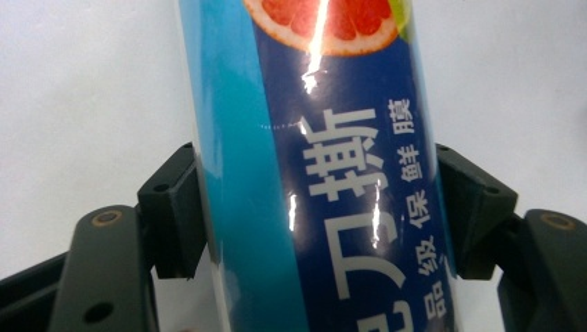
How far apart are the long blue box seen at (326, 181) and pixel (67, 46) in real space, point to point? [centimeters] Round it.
I'd say 11cm.

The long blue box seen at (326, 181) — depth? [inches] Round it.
I'd estimate 2in.

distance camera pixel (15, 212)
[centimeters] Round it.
Somewhere near 10cm.

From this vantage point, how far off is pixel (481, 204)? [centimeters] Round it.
Close to 7cm.

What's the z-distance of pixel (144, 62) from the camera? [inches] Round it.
Maybe 4in.

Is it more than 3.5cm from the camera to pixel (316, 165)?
Yes.

